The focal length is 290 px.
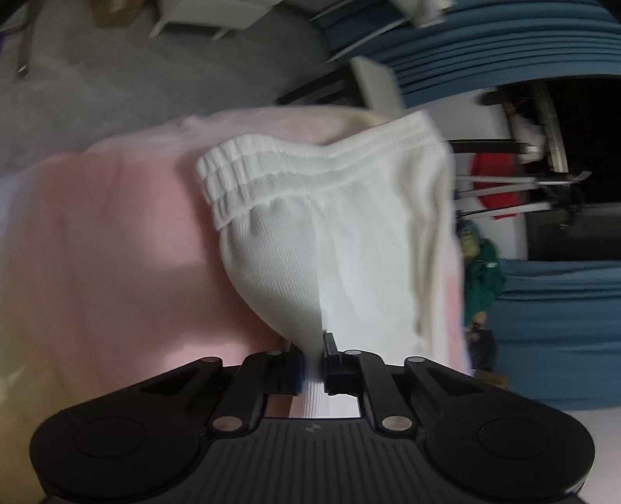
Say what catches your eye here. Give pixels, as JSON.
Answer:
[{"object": "white sock", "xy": [311, 240]}, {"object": "pink bedspread", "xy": [117, 252]}]

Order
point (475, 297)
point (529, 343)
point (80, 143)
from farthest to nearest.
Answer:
1. point (529, 343)
2. point (475, 297)
3. point (80, 143)

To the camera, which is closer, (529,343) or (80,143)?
(80,143)

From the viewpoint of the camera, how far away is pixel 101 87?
58.0 centimetres

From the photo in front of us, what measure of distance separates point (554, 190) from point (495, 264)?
625 mm

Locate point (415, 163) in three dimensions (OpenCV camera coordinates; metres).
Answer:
(0.121, -0.126, 0.314)

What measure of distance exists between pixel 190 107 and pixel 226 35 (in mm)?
492

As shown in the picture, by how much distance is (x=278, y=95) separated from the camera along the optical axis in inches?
46.51

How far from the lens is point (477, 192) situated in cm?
119.6

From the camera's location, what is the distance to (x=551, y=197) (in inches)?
33.72

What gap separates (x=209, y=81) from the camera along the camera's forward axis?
2.956 ft

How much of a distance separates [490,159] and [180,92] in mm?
1332

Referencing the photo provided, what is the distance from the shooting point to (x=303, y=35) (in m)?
1.360

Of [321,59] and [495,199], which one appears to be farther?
[321,59]

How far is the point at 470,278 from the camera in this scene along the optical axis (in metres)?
1.332

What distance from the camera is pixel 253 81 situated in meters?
1.070

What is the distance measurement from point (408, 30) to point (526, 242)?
1532 millimetres

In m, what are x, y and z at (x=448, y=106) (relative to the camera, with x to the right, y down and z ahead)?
(0.832, -1.006, 1.440)
